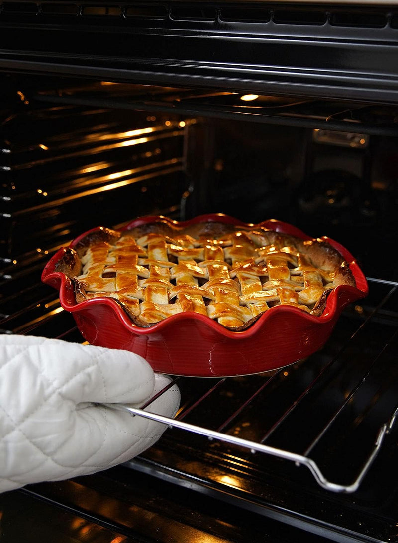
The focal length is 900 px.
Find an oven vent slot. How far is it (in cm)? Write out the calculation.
Position in the image: (358, 19)
Opposite edges: (330, 18), (387, 21)
Apparent size = sqrt((387 - 330)^2 + (21 - 18)^2) = 57 px
True size ≈ 4.6 cm
Depth = focal length * true size / apparent size = 900 * 4.6 / 57 = 72.6 cm
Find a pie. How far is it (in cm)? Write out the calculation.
Position in the image: (203, 270)
Opposite edges: (55, 268), (352, 276)
Apparent size = sqrt((352 - 55)^2 + (276 - 268)^2) = 297 px
True size ≈ 24.6 cm
Depth = focal length * true size / apparent size = 900 * 24.6 / 297 = 74.5 cm
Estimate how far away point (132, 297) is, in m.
0.695
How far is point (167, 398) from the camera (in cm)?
64.5
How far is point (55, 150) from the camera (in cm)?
81.3
